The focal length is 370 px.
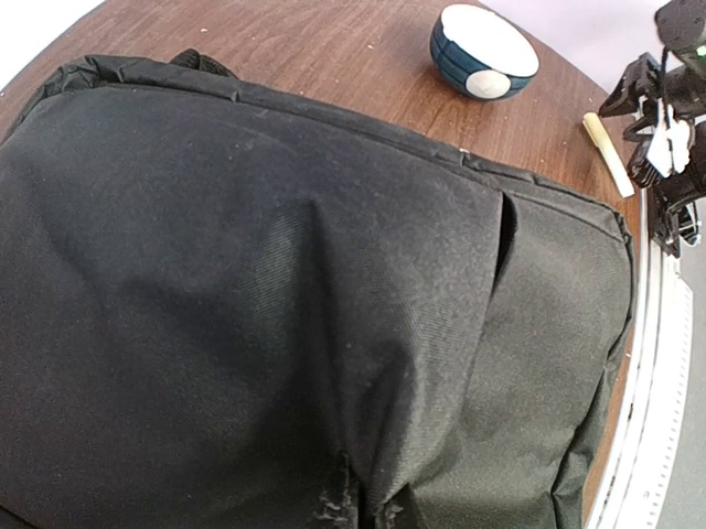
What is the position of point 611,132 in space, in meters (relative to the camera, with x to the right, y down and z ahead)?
(0.353, -0.202, 0.418)

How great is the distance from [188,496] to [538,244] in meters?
0.201

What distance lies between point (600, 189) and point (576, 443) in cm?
31.5

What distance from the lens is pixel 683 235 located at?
0.399 metres

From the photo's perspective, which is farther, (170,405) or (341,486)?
(170,405)

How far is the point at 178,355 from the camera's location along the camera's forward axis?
0.494ft

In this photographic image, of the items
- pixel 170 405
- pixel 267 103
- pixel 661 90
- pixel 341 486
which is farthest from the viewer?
pixel 661 90

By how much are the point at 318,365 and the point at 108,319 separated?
11.2 centimetres

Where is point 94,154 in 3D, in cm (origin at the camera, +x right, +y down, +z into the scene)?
(-15.3, -6.9, 16.7)

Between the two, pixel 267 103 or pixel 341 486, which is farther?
pixel 267 103

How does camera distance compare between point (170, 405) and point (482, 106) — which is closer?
point (170, 405)

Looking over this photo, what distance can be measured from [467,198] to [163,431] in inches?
6.68

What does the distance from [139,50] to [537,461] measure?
0.461 meters

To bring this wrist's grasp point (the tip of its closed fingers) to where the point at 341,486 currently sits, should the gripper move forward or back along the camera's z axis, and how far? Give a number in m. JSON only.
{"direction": "back", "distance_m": 0.021}

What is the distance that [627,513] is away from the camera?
10.08 inches

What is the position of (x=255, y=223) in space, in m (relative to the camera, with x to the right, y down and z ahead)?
(-0.045, -0.022, 0.152)

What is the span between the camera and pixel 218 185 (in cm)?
16.1

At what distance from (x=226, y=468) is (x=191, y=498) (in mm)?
26

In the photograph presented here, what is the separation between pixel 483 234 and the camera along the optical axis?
14.9cm

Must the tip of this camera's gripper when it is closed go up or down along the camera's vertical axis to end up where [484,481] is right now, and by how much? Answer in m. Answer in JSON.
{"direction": "down", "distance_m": 0.054}

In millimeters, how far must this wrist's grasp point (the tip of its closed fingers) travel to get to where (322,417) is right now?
45

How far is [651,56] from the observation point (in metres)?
0.271

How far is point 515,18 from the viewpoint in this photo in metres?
0.452

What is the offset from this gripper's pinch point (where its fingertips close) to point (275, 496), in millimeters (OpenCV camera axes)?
(-38, 40, 41)

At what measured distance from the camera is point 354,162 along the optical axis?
153mm

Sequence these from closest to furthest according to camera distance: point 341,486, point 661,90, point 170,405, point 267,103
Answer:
point 341,486
point 170,405
point 267,103
point 661,90

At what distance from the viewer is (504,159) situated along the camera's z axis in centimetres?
33.4
